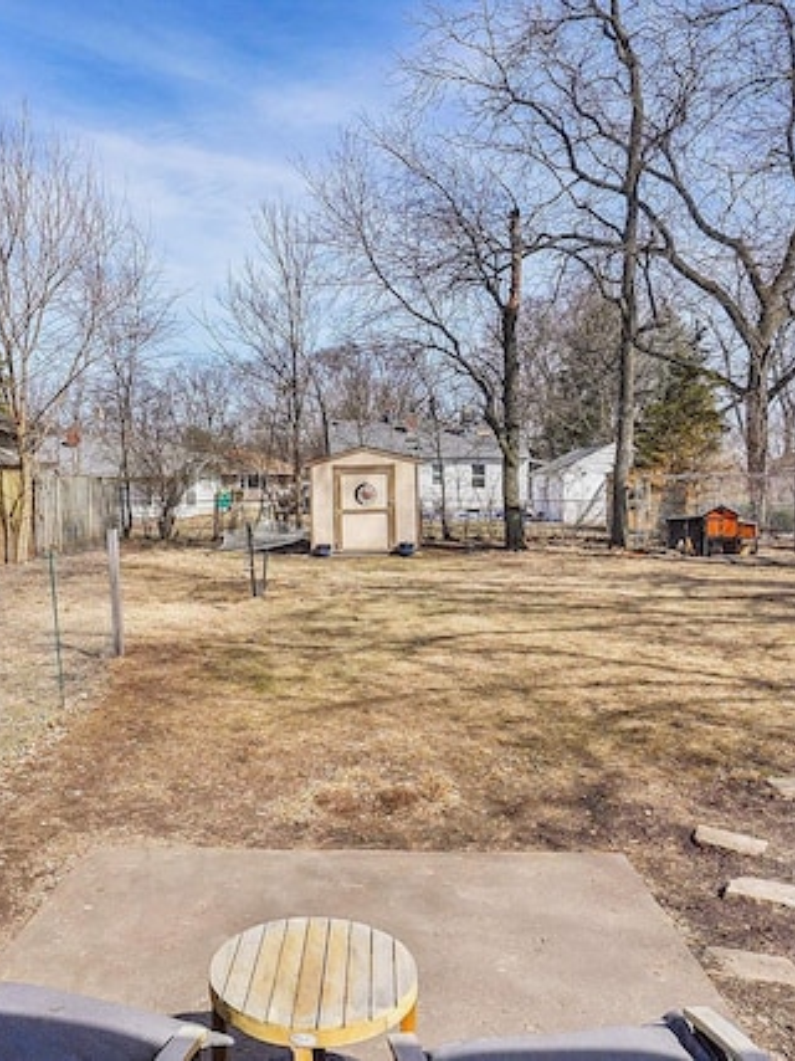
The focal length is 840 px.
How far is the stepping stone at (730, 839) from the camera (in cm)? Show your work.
Edge pixels: (692, 833), (767, 850)
True size ~ 35.9 cm
Size in the image = sqrt((767 - 692)**2 + (850 - 833)**2) = 77 px
Depth = focal length * true size / size in the image = 840 * 35.9 / 77 = 391.6 cm
